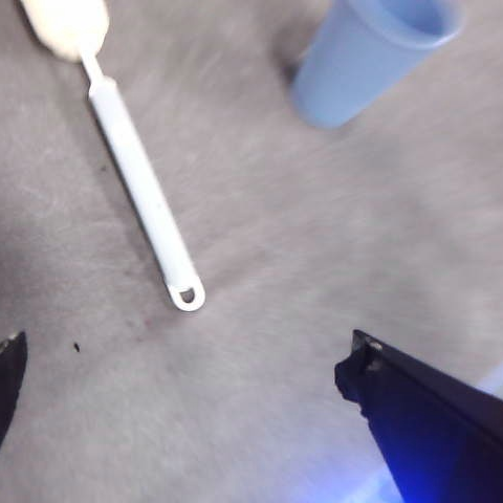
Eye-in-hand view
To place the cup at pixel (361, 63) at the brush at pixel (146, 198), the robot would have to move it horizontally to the left in the image.
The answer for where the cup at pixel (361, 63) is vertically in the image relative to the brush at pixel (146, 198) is up.
